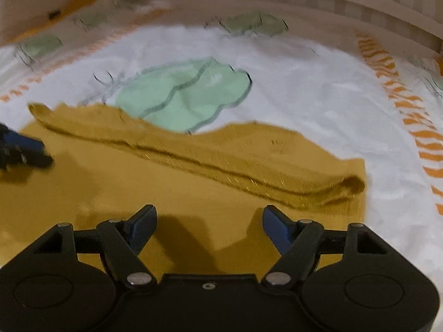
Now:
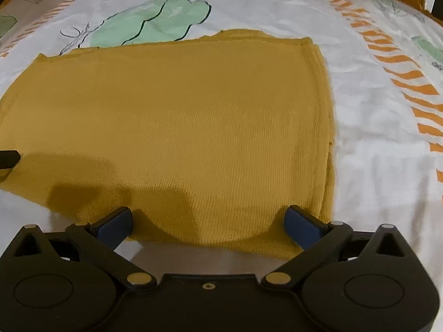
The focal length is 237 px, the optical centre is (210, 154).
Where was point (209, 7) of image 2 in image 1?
[250, 82]
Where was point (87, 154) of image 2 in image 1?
hidden
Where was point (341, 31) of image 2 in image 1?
[392, 132]
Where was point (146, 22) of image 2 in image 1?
[177, 91]
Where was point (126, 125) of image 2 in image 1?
hidden
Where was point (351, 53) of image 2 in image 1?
[399, 169]
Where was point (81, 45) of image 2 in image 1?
[107, 101]
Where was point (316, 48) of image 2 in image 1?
[360, 170]
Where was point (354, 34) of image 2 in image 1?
[405, 137]
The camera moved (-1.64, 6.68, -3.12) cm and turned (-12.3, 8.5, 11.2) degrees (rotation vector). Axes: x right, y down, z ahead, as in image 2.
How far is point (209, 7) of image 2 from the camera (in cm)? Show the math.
Same point in image 1: (250, 82)
Lens distortion: too large to triangulate
Depth by eye: about 34.0 cm
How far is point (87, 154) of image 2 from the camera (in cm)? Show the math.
Same point in image 1: hidden, so can't triangulate
Depth by eye: about 16.7 cm
